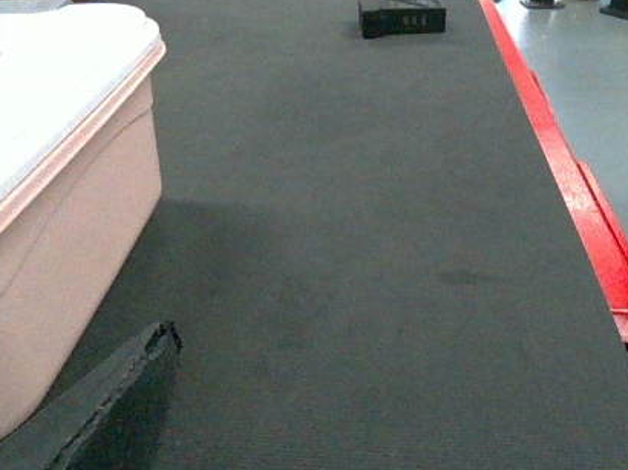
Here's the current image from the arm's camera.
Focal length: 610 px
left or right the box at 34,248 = left
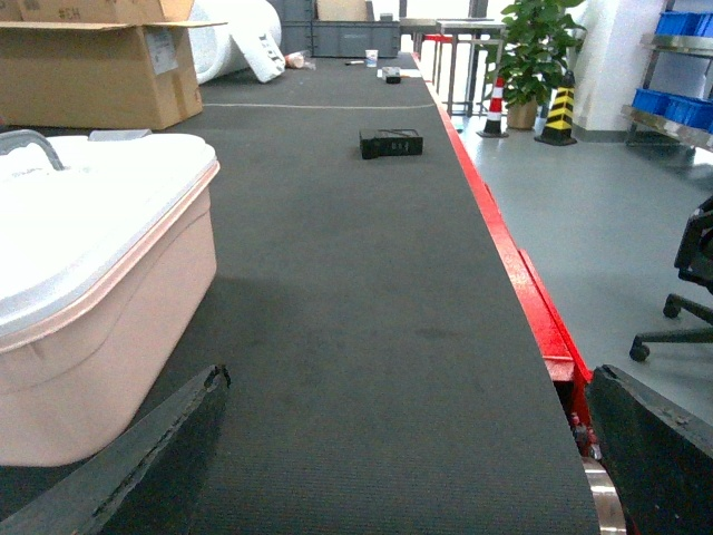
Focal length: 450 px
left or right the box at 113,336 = left
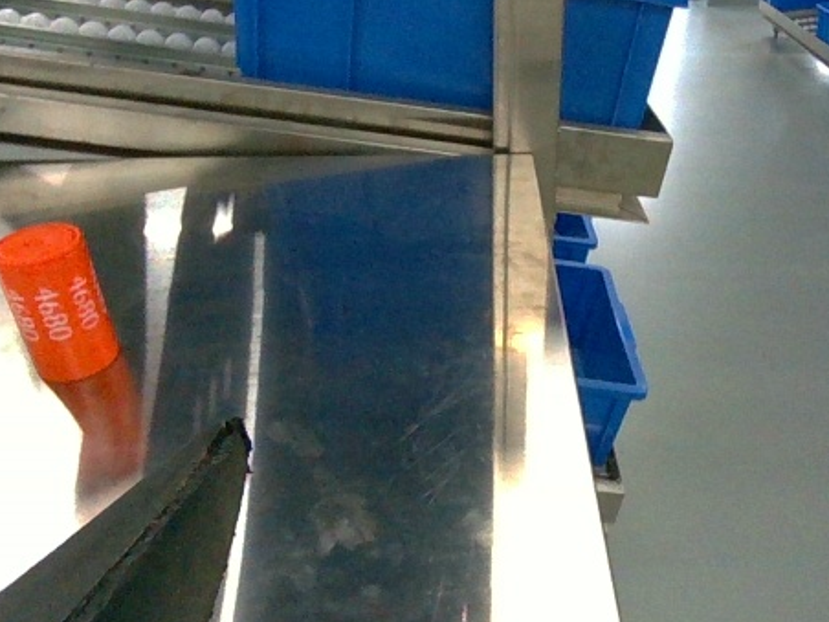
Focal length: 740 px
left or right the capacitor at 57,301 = left
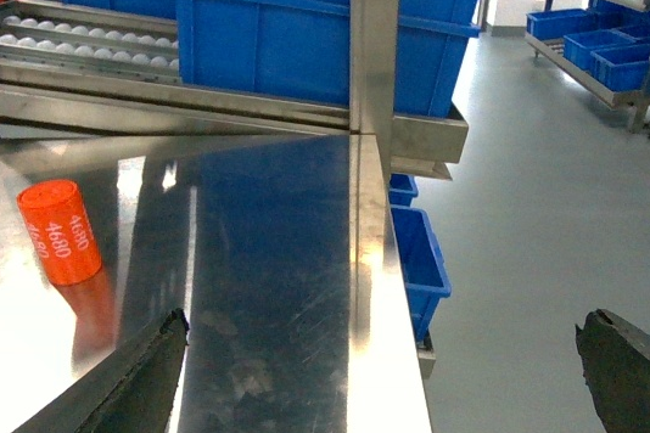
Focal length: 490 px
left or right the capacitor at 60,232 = left
